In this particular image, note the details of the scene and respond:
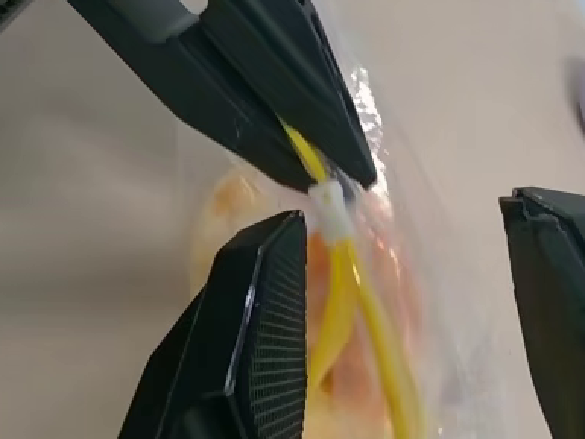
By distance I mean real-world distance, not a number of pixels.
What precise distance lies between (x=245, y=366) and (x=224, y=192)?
0.130 m

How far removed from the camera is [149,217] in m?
0.178

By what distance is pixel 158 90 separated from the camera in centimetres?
12.1

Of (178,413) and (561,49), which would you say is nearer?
(178,413)

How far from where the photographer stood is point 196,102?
0.120m

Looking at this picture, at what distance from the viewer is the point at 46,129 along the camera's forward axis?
0.558ft

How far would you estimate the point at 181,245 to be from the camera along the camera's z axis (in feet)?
0.592

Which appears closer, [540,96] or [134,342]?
[134,342]

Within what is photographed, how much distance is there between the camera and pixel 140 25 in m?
0.115

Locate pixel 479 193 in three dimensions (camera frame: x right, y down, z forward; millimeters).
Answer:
(90, -12, 279)

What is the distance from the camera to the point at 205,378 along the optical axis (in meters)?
0.064

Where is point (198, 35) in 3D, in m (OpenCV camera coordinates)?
(-0.018, -0.036, 0.116)

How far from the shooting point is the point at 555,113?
1.247ft

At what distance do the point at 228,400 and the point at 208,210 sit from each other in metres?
0.129

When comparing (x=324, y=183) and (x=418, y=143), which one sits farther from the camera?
(x=418, y=143)

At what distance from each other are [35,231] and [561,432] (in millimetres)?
133

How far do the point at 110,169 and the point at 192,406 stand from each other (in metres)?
0.126
